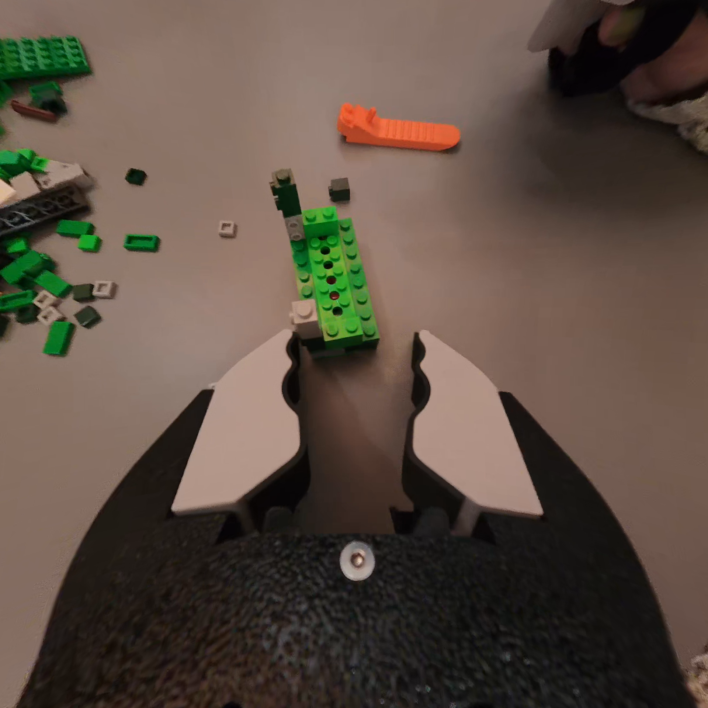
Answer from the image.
- In this picture, how far from the camera is the surface at (611, 72) in m?
- approx. 0.144 m
- So how far away from us is the surface at (275, 502) in this picture in m?
- approx. 0.069 m
- Based on this photo, what's the distance between the surface at (641, 87) and the surface at (595, 478) in m?
- approx. 0.230 m
- Which is nearest the camera out of the surface at (236, 476) and the surface at (641, 87)?
- the surface at (236, 476)
- Depth reading at the surface at (624, 285) in m?
- approx. 0.159 m
